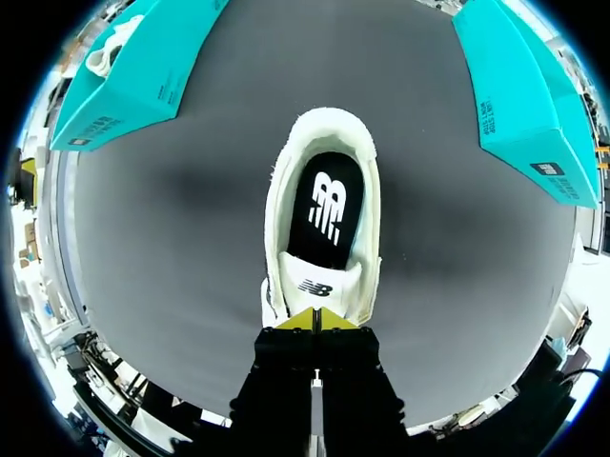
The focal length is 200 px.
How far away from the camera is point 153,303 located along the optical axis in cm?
24.8

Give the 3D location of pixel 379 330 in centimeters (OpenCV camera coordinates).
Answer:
(8.3, 13.0, 24.0)

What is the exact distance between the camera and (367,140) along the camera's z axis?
9.8cm

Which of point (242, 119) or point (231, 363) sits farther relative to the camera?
point (231, 363)

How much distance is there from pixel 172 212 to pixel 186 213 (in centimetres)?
2.8

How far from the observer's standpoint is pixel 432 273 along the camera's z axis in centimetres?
22.3

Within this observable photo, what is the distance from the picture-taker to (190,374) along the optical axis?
11.07 inches

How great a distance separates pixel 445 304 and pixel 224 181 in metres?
0.33

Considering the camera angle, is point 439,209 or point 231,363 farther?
point 231,363

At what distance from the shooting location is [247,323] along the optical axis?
0.24 metres

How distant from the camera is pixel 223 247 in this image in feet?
0.73

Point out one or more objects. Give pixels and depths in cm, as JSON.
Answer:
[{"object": "tongue", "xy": [319, 287], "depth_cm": 11.7}, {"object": "black insole", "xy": [324, 210], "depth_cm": 17.0}]

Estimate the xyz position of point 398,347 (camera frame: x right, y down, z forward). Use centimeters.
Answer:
(12.0, 16.9, 24.6)

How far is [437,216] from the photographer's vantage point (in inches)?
8.26

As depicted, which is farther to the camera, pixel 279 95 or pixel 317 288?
pixel 279 95

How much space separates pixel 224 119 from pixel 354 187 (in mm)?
176

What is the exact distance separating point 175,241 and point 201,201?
73 mm

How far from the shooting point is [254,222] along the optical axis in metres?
0.22
